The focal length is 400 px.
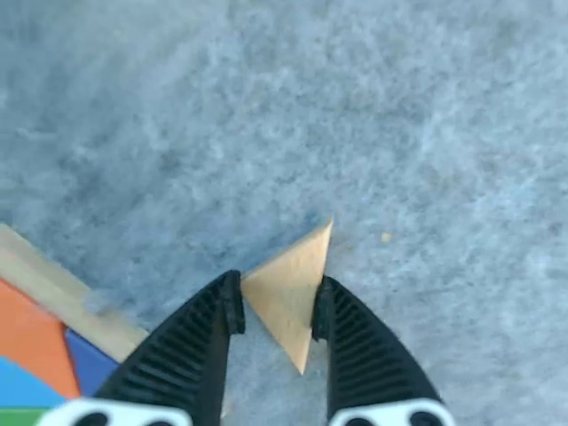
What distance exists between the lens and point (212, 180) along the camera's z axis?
0.118 metres

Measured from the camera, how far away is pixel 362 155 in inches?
4.40

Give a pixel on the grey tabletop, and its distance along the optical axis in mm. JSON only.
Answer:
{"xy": [426, 106], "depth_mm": 106}

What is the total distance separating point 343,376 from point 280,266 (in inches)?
1.50

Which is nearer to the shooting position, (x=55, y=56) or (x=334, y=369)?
(x=334, y=369)

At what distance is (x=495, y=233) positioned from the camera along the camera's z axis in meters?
0.115

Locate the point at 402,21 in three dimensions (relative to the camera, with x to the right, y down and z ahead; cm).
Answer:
(2.7, -4.8, 10.1)

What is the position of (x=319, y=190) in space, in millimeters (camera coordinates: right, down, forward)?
(7, -7, 116)

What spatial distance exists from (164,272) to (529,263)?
0.111 meters

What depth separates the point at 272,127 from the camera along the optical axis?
0.366ft

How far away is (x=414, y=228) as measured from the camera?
0.384 feet

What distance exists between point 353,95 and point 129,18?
63mm

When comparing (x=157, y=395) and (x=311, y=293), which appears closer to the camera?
(x=157, y=395)

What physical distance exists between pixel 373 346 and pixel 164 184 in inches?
2.92

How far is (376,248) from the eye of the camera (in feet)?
0.393

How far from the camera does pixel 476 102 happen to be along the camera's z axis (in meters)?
0.105

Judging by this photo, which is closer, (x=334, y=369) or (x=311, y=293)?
(x=334, y=369)

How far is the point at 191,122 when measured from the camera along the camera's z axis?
0.113 m

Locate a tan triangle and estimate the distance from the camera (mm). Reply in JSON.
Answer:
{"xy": [288, 280], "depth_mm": 116}
